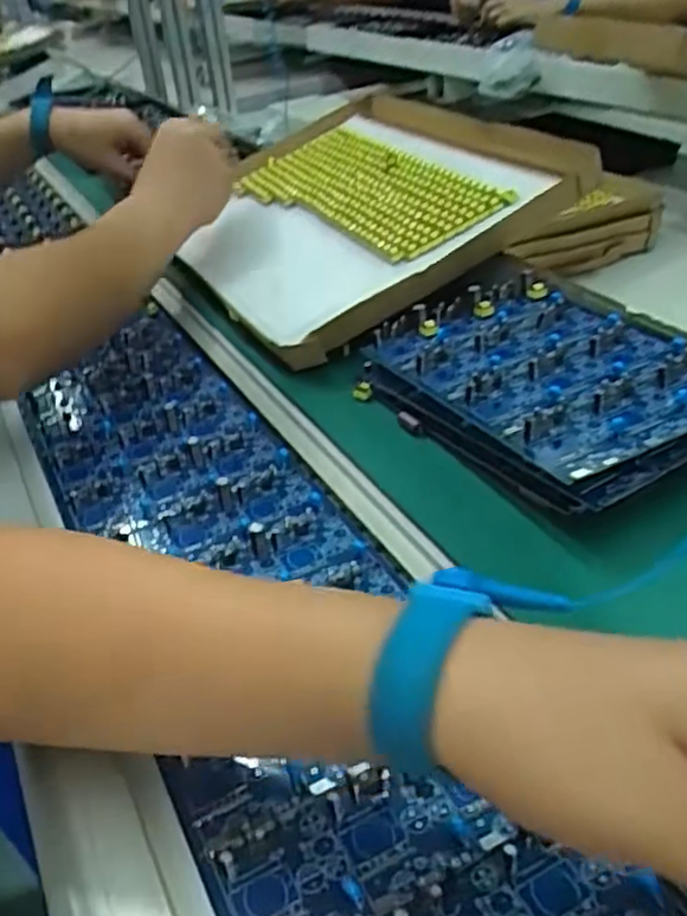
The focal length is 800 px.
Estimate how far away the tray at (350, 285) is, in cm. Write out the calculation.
Edge pixels: (264, 344), (583, 143)
True span ≈ 32.7 cm
Apparent span = sqrt((583 - 264)^2 + (344 - 143)^2) = 377 px
Depth = focal length * true span / apparent span = 800 * 32.7 / 377 = 69.4 cm
